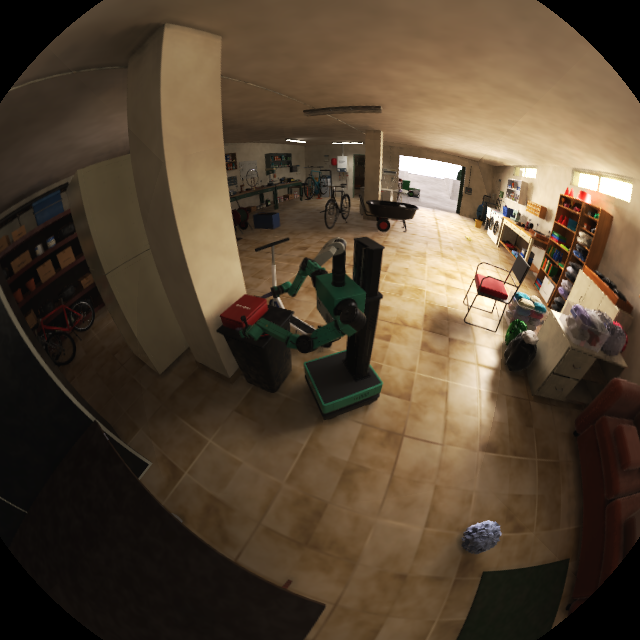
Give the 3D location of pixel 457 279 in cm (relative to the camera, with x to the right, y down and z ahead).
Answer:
(214.7, -63.2, 316.8)

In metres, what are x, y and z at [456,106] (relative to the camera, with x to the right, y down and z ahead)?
(1.691, -2.644, 1.648)

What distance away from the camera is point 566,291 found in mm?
2076

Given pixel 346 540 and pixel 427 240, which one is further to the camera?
pixel 427 240

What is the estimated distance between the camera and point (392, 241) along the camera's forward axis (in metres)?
4.45

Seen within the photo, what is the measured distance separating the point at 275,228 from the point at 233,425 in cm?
491.3

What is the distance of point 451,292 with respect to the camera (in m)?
2.85

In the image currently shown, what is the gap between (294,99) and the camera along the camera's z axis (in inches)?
82.46

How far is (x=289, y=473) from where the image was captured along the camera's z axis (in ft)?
3.98

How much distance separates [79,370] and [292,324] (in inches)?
110.40

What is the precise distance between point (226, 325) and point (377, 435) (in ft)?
4.08

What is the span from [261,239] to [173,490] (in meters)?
4.64

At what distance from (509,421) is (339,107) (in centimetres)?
443.2

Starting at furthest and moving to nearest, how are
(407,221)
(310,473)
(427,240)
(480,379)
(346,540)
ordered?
(407,221), (427,240), (480,379), (310,473), (346,540)

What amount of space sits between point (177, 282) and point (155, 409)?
43.87 inches

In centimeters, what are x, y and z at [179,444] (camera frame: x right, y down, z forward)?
(-101.3, 89.8, 130.0)

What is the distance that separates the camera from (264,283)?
3085 millimetres

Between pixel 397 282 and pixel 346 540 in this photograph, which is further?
pixel 397 282

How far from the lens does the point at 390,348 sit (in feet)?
6.78

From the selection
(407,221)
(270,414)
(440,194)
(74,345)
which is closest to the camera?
(270,414)

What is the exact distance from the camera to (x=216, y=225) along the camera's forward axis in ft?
4.07

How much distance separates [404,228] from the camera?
17.532ft

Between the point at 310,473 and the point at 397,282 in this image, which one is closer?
the point at 310,473
